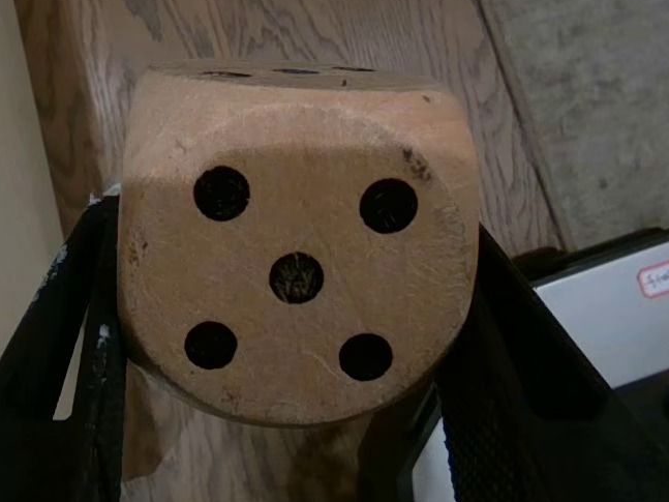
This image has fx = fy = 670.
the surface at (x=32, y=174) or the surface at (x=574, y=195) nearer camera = surface at (x=32, y=174)
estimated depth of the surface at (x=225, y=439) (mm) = 703
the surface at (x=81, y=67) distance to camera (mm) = 699
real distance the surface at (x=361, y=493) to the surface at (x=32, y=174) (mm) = 466
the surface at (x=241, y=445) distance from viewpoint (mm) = 708
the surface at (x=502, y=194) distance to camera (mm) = 794
